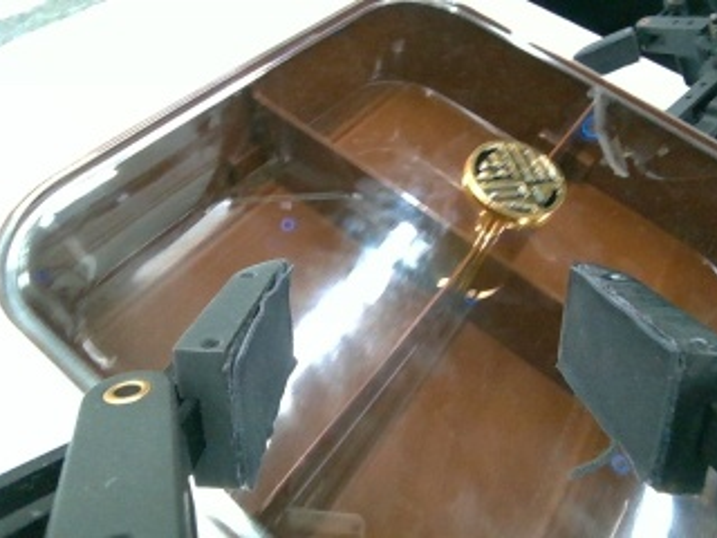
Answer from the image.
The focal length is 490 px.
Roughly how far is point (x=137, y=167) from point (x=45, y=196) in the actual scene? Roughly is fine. 34 millimeters
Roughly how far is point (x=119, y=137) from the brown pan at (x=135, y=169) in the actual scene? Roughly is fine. 13 millimeters
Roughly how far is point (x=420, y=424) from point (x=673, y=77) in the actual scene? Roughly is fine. 331 millimeters
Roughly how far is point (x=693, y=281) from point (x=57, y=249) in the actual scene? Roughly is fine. 291 millimeters
